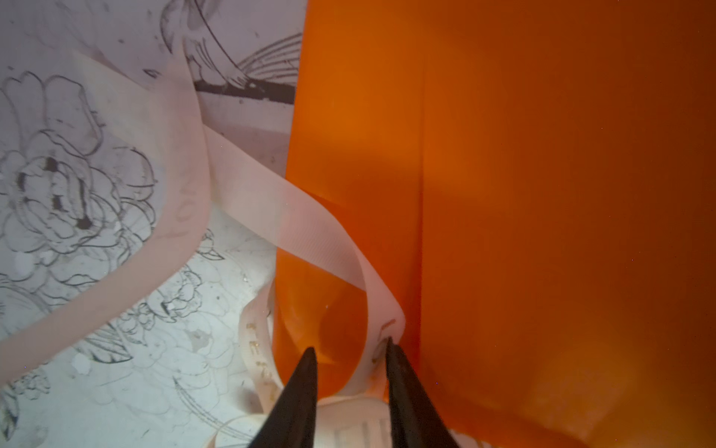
In camera coordinates, the spot at (x=455, y=202) has a depth of 10 cm.
The spot at (x=255, y=204) and the spot at (x=445, y=182) sit about 8 cm from each other.
Measured from the camera, the spot at (x=57, y=210) is 12 cm away.
The spot at (x=443, y=70) lies at roughly 9 cm from the camera.
